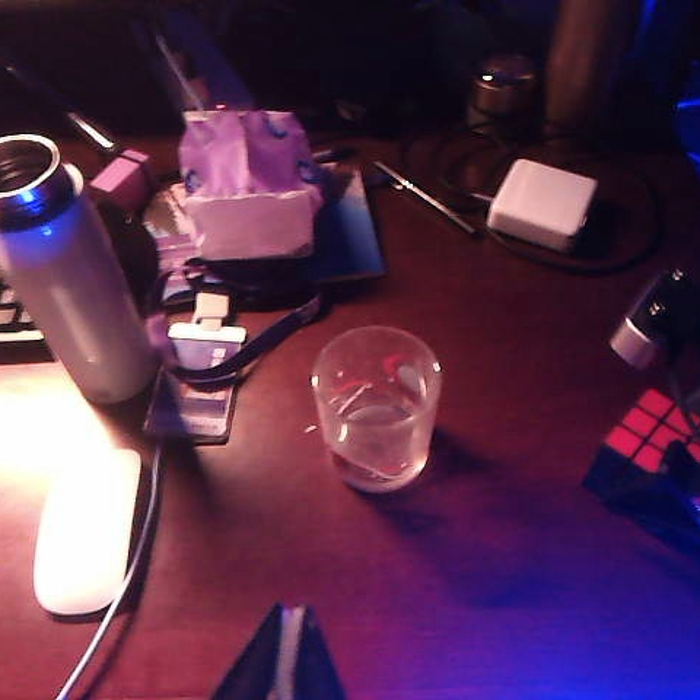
How far does the hand need to go straight ahead to be even with the cup? Tell me briefly. -> It's 335 millimetres.
Looking at the image, is the cup situated on the gripper's left or right? Tell me briefly. -> The answer is right.
